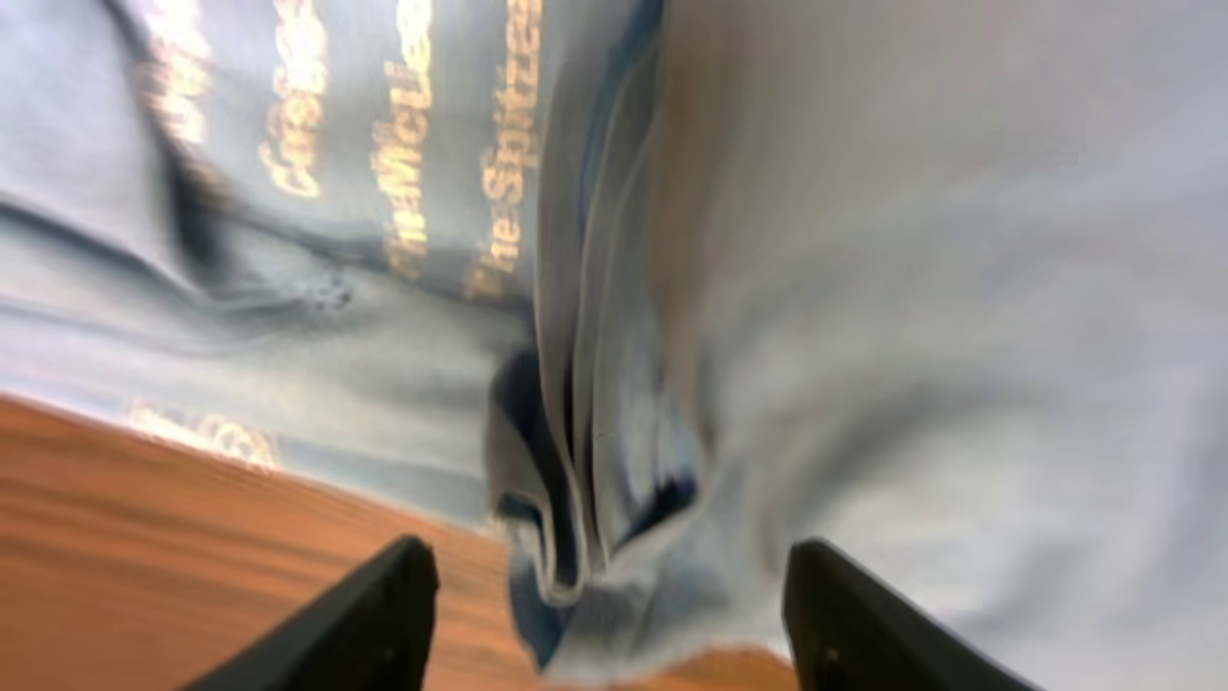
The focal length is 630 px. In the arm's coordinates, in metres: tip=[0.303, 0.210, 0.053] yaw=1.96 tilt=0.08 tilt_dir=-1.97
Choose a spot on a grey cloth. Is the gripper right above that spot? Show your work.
Grey cloth: pixel (897, 371)
Where the gripper would land: (618, 442)
Error right in the picture ≈ 0.059 m
Error up in the picture ≈ 0.014 m
Picture right, in the arm's axes = (cos(yaw), sin(yaw)) = (cos(1.96), sin(1.96)) = (-0.379, 0.925)
Picture up, in the arm's axes = (-sin(yaw), cos(yaw)) = (-0.925, -0.379)
Move = error right * picture right + error up * picture up = 0.059 * (-0.379, 0.925) + 0.014 * (-0.925, -0.379) = (-0.035, 0.049) m
Target = tip + move = (0.303, 0.210) + (-0.035, 0.049) = (0.268, 0.259) m
Length of the move = sqrt((-0.035)^2 + 0.049^2) = 0.060 m
Lined up (within 0.02 m)? 0.060 >= 0.02, so no
